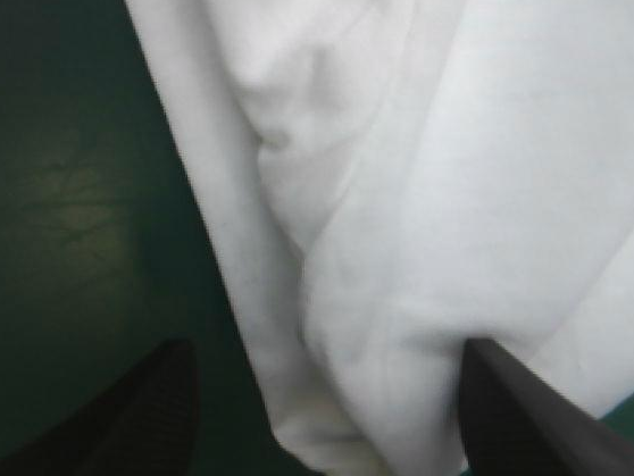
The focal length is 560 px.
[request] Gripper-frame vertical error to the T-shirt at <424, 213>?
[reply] 3.5 cm up
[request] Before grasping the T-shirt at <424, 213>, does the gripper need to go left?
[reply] No
